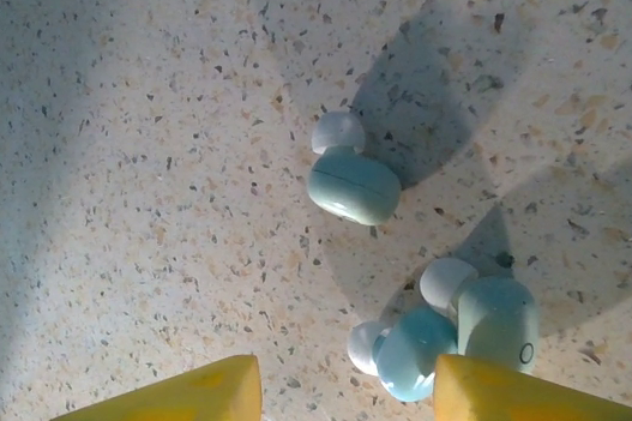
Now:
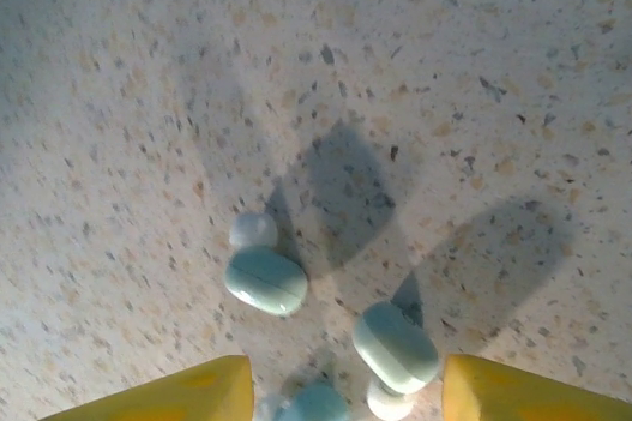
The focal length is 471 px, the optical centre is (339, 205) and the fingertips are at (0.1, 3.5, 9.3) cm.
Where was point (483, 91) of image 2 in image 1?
out of view
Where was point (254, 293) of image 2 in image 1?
[342, 200]
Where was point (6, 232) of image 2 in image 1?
[99, 176]
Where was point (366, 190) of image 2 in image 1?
[466, 73]
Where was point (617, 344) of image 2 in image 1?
out of view
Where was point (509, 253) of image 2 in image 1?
out of view
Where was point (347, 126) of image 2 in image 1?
[440, 1]
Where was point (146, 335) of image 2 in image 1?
[232, 268]
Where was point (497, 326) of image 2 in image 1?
out of view
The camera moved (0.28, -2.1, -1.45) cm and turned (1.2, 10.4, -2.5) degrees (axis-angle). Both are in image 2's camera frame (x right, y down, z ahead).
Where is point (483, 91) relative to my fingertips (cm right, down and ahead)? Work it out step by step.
Same point in image 1: out of view, so can't triangulate
Depth by eye ≈ 10.4 cm
Right of the camera = (x - centre x) × depth / focal length = (483 - 339) × 10.4 / 471 = 3.2 cm
Down from the camera = (y - centre y) × depth / focal length = (91 - 205) × 10.4 / 471 = -2.5 cm
Offset = (right, down, depth) - fingertips = (3.2, -2.5, 10.4) - (0.1, 3.5, 9.3) = (3.1, -6.0, 1.1) cm
Would the fingertips close on that exact spot? no
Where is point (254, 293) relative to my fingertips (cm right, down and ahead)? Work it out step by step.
Same point in image 1: (342, 200)
Lens distortion: small
Without the rotation = (342, 200) rotated by (-1.2, -10.4, 2.5) degrees = (256, 208)
Disparity in y = 208 - 293 = -85 px
Pixels from centre = 208 - 205 = 3 px
Depth = (focal length × move down - pixels from centre × move ahead) / disparity = (471 × (-2.1) - 3 × (-1.45)) / (-85) = (-989.1 - (-4.35)) / (-85) = -984.75 / (-85) = 11.6 cm
Right of the camera = (x - centre x) × depth / focal length = (254 - 339) × 11.6 / 471 = -2.1 cm
Down from the camera = (y - centre y) × depth / focal length = (293 - 205) × 11.6 / 471 = 2.2 cm
Offset = (right, down, depth) - fingertips = (-2.1, 2.2, 11.6) - (0.1, 3.5, 9.3) = (-2.2, -1.3, 2.3) cm
Would the fingertips close on that exact spot? no
